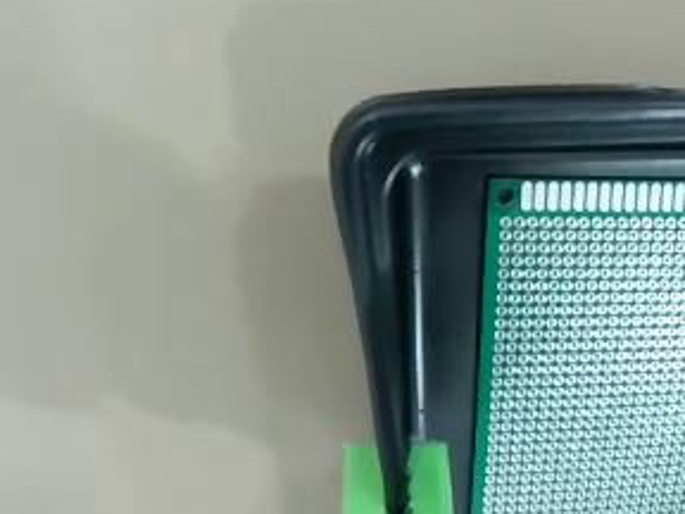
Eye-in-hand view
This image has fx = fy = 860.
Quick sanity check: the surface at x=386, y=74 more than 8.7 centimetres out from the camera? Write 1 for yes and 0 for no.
1
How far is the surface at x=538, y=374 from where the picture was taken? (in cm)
16.6 centimetres.
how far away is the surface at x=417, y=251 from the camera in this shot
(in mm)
157 millimetres.
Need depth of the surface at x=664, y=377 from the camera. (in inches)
6.6 inches.
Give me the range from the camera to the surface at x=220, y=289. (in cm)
16.2 centimetres.
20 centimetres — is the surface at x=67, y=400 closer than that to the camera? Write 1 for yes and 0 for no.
1
